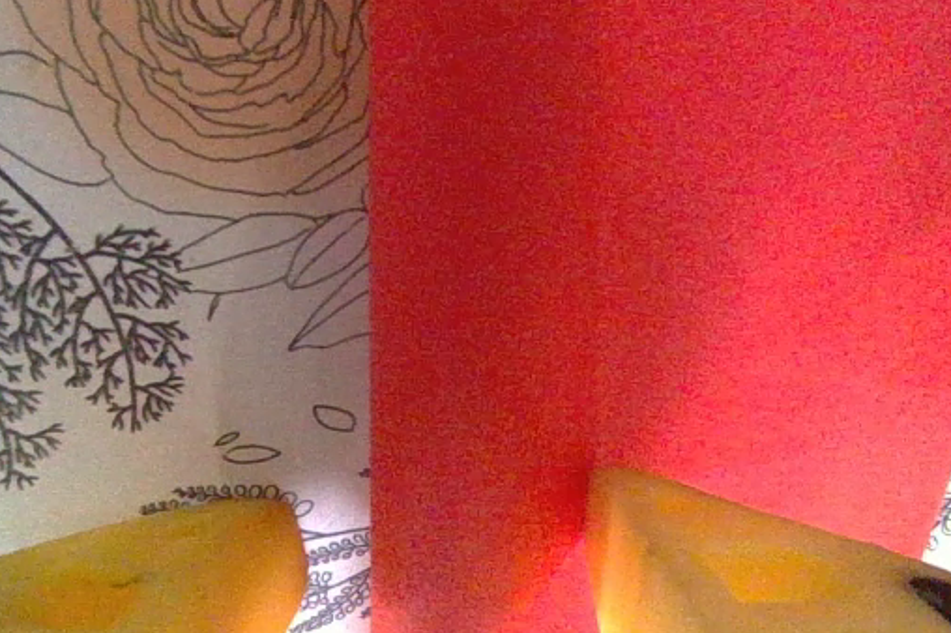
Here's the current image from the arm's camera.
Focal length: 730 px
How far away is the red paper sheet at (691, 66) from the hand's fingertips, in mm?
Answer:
62 millimetres
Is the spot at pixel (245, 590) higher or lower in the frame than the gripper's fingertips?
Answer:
lower
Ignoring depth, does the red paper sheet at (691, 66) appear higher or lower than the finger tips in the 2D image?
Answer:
higher
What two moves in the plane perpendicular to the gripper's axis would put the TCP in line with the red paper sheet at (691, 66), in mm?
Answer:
28 millimetres to the right / 55 millimetres up
